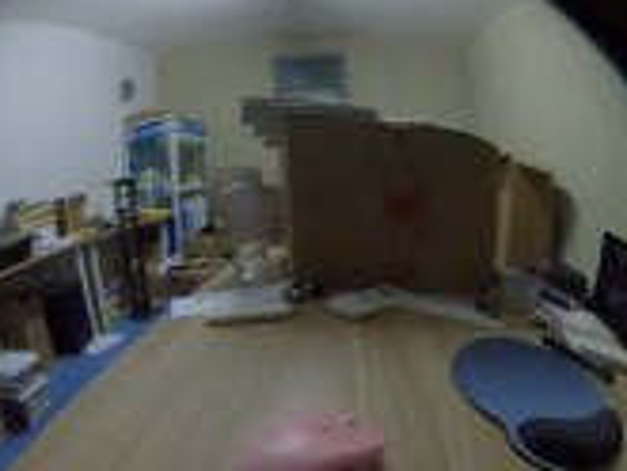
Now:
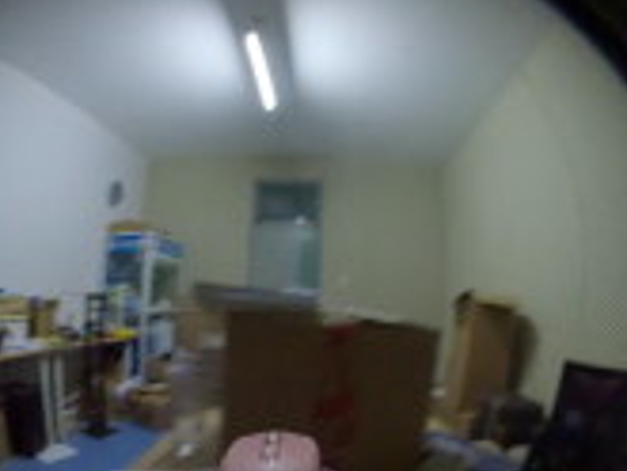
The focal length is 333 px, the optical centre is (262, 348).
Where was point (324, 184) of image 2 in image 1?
[346, 56]
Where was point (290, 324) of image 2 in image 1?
[354, 123]
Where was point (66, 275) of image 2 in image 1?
[89, 172]
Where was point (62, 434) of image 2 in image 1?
[106, 324]
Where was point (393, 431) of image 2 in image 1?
[466, 237]
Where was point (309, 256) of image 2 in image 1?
hidden
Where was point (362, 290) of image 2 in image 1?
hidden
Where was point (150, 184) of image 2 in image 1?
[161, 75]
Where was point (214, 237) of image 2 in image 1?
[237, 112]
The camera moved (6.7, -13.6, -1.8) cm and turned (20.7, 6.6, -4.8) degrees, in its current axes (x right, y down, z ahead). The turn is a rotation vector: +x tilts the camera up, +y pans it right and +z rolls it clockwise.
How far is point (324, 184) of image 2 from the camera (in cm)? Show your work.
Same point in image 1: (346, 56)
Lens distortion: too large to triangulate
Estimated depth ≈ 373.2 cm
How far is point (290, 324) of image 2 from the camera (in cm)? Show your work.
Same point in image 1: (354, 123)
Lens distortion: too large to triangulate
Estimated depth ≈ 57.3 cm
